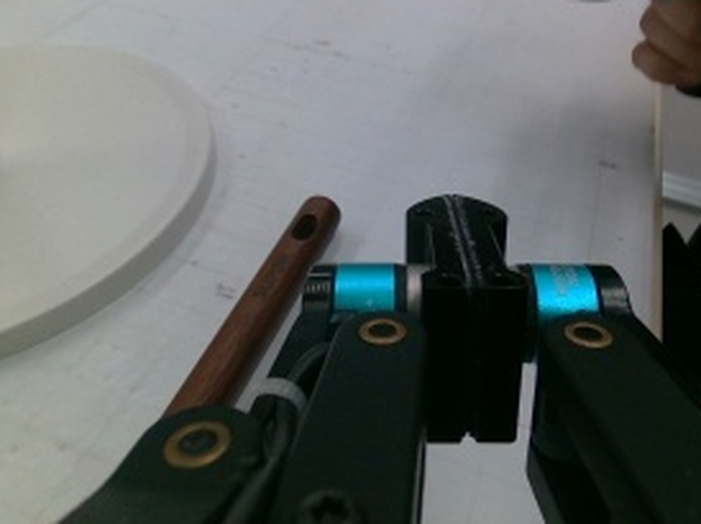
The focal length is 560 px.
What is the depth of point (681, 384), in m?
0.063
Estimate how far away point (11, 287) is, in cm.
20.4
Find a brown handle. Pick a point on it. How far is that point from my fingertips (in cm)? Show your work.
Where the fingertips would meet: pixel (444, 254), depth: about 11.4 cm
Brown handle: pixel (221, 371), depth: about 18.4 cm
Ahead = object depth - fingertip depth = 18.4 - 11.4 = 7.0 cm
Right of the fingertips: about -6.8 cm
Down from the fingertips: about 4.4 cm
Total distance = sqrt(ahead^2 + right^2 + down^2) = sqrt(7.0^2 + (-6.8)^2 + 4.4^2) = 10.7 cm
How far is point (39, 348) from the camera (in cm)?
20.0
